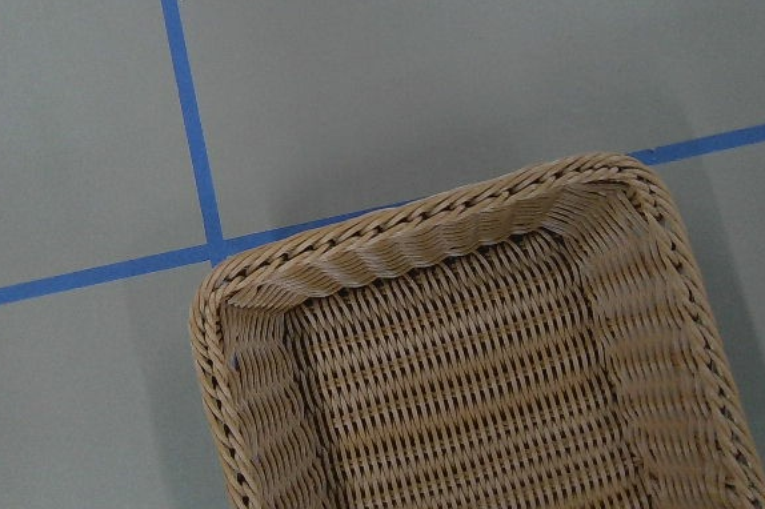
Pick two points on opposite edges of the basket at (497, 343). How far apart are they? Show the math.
Real span ≈ 24.5 cm
Opposite edges: (222, 457), (712, 320)
Apparent span = √((712 - 222)² + (457 - 320)²) = 509 px
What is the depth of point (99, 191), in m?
0.386
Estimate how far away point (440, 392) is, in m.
0.350
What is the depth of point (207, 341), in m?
0.306
